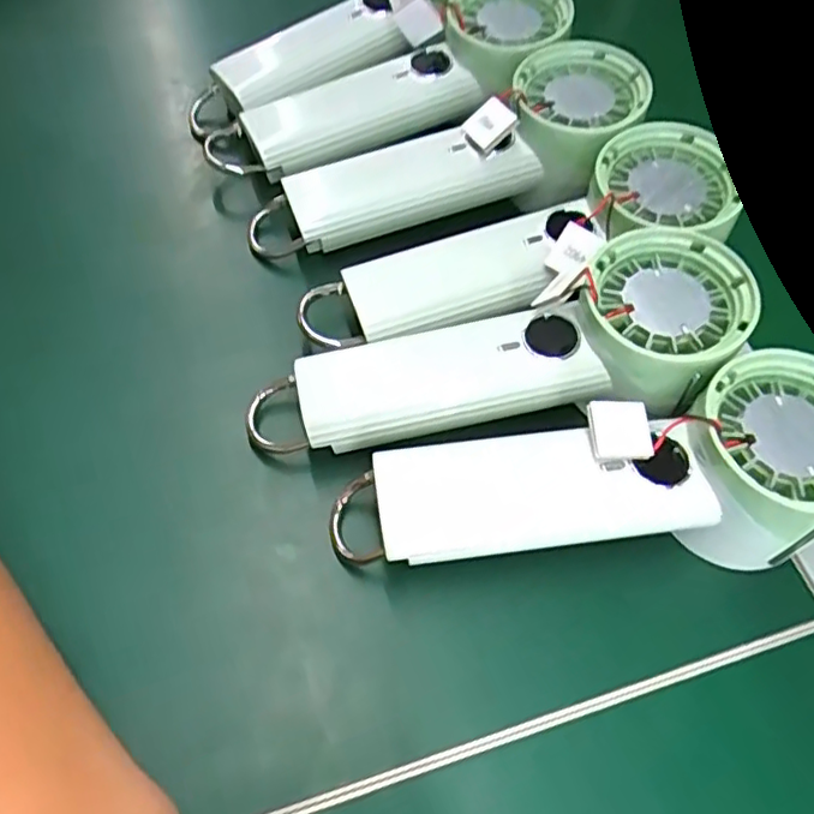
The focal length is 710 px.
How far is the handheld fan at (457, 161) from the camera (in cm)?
32.3
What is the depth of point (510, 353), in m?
0.24
